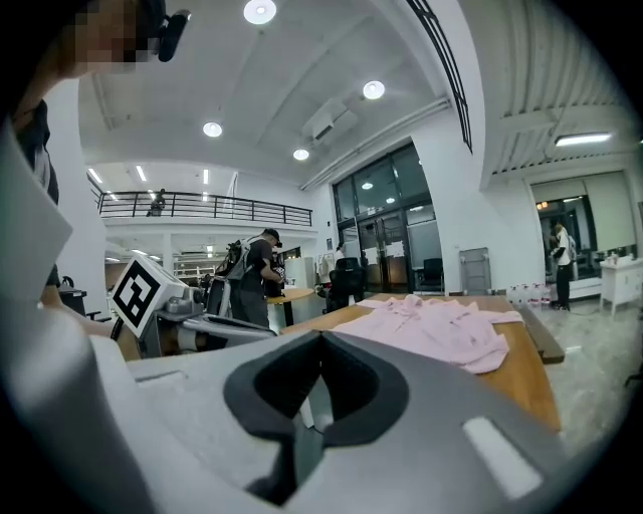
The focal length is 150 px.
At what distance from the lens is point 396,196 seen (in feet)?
13.776

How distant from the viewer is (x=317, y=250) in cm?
646.8

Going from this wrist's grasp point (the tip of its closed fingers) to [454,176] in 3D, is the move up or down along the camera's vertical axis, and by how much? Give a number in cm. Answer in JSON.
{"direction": "up", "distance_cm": 196.6}

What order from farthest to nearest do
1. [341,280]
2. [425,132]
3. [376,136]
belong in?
[376,136] > [425,132] > [341,280]

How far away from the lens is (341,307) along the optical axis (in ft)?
6.518

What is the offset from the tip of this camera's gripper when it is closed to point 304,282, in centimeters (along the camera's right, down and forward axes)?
(-76.3, 105.5, 636.7)

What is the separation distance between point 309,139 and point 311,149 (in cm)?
38.4

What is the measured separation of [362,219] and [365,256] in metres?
1.291

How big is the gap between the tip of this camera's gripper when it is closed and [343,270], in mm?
1860

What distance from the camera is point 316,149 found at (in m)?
5.010

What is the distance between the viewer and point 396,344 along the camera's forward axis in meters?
0.464

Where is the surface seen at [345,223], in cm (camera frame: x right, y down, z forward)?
(85.2, -128.5, 564.0)

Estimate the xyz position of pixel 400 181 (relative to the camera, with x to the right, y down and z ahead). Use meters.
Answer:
(2.375, -2.327, 4.053)

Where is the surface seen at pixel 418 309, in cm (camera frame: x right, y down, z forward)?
(54.9, 30.3, 75.9)

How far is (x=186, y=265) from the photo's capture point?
5691 millimetres

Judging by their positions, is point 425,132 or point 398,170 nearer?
point 425,132

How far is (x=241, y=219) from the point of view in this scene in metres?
4.728

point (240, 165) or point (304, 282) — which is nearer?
point (240, 165)

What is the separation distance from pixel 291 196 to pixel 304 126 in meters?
2.903

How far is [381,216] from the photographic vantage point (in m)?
4.575

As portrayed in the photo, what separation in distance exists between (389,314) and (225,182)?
25.615ft

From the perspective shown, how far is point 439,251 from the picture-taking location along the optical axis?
3.367 meters

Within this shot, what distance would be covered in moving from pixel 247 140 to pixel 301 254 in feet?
17.595

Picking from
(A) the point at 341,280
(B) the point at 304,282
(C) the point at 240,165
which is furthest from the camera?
(B) the point at 304,282

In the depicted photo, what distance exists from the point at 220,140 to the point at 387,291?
765.4 cm

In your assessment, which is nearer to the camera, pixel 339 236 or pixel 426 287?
pixel 426 287

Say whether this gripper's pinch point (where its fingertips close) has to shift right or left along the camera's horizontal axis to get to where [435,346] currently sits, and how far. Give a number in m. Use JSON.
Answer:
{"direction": "right", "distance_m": 0.380}
